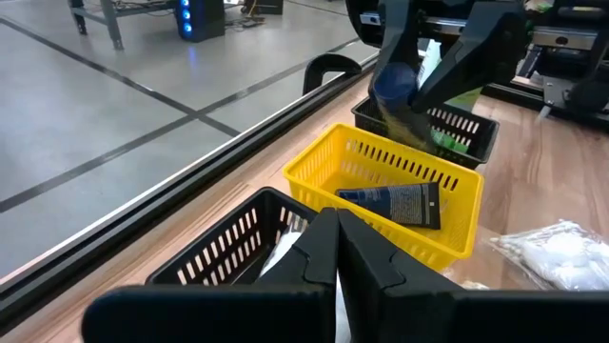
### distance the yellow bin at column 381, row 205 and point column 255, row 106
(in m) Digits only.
2.06

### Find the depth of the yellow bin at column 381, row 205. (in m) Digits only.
0.28

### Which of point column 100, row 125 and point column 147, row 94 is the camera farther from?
point column 147, row 94

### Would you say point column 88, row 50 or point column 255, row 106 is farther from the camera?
point column 88, row 50

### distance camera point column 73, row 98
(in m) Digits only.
2.06

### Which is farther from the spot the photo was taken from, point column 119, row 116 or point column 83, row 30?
point column 83, row 30

